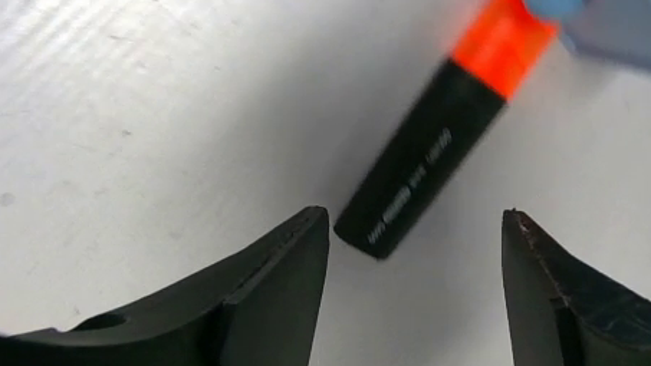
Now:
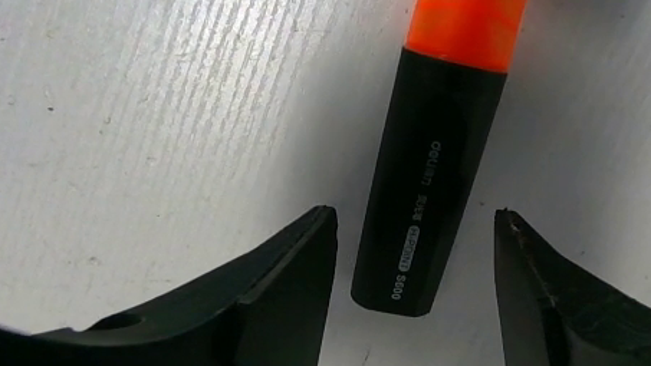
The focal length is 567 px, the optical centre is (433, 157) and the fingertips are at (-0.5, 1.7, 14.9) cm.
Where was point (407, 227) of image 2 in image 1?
[401, 187]
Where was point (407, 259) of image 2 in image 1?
[392, 212]
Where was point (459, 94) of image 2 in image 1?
[477, 106]
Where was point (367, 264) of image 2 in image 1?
[358, 208]
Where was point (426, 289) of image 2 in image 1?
[394, 240]
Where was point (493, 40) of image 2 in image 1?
[510, 77]
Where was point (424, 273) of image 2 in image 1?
[398, 227]
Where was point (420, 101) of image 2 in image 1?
[449, 101]
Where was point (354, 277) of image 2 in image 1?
[342, 215]
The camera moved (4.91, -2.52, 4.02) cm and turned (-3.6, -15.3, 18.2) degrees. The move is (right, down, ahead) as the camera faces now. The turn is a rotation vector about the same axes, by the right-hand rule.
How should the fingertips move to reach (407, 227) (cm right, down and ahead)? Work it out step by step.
Same point in image 1: (401, 187)
Lens distortion: small
Corrected for the turn = (401, 187) rotated by (3.6, 15.3, -18.2) degrees = (557, 136)
Disparity in x = 557 - 407 = 150 px
Pixels from centre = 557 - 433 = 124 px
Depth = (focal length * move right - pixels from centre * move ahead) / disparity = (567 * 4.91 - 124 * 4.02) / 150 = (2783.97 - 498.48) / 150 = 2285.49 / 150 = 15.2 cm
Right of the camera = (x - centre x) * depth / focal length = (407 - 433) * 15.2 / 567 = -0.7 cm
Down from the camera = (y - centre y) * depth / focal length = (227 - 157) * 15.2 / 567 = 1.9 cm
From the fingertips = (right, down, depth) - fingertips = (-0.7, 1.9, 15.2) - (-0.5, 1.7, 14.9) = (-0.2, 0.2, 0.3) cm
Between the fingers? yes
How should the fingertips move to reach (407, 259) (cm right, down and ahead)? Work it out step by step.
Same point in image 1: (392, 212)
Lens distortion: small
Corrected for the turn = (392, 212) rotated by (3.6, 15.3, -18.2) degrees = (556, 163)
Disparity in x = 556 - 407 = 149 px
Pixels from centre = 556 - 433 = 123 px
Depth = (focal length * move right - pixels from centre * move ahead) / disparity = (567 * 4.91 - 123 * 4.02) / 149 = (2783.97 - 494.46) / 149 = 2289.51 / 149 = 15.4 cm
Right of the camera = (x - centre x) * depth / focal length = (407 - 433) * 15.4 / 567 = -0.7 cm
Down from the camera = (y - centre y) * depth / focal length = (259 - 157) * 15.4 / 567 = 2.8 cm
From the fingertips = (right, down, depth) - fingertips = (-0.7, 2.8, 15.4) - (-0.5, 1.7, 14.9) = (-0.2, 1.1, 0.5) cm
Between the fingers? maybe
